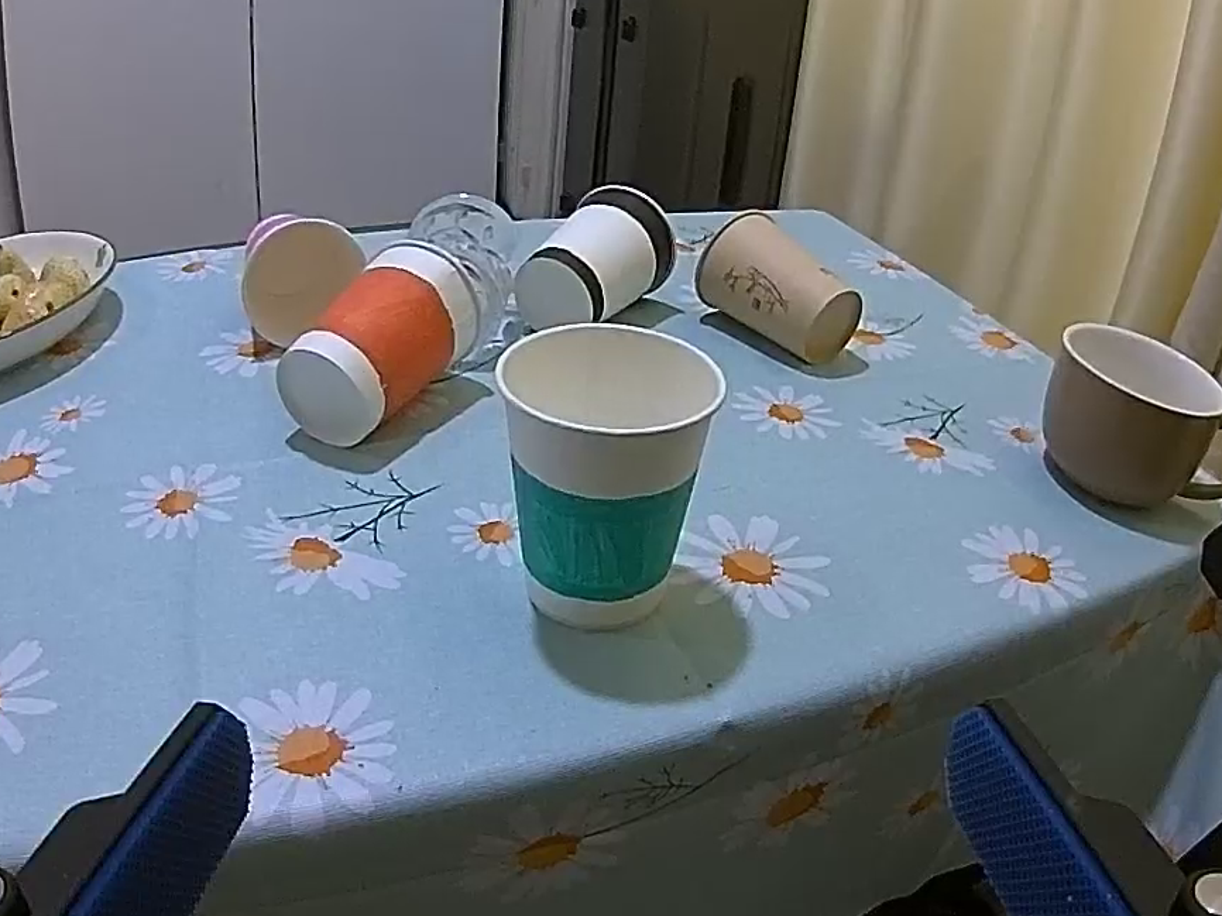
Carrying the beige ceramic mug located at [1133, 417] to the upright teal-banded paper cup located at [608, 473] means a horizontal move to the left in the frame.
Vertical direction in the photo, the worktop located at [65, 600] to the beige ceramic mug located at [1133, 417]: up.
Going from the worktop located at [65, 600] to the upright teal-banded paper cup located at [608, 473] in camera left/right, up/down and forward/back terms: 21.2cm right, 5.0cm up and 2.7cm back.
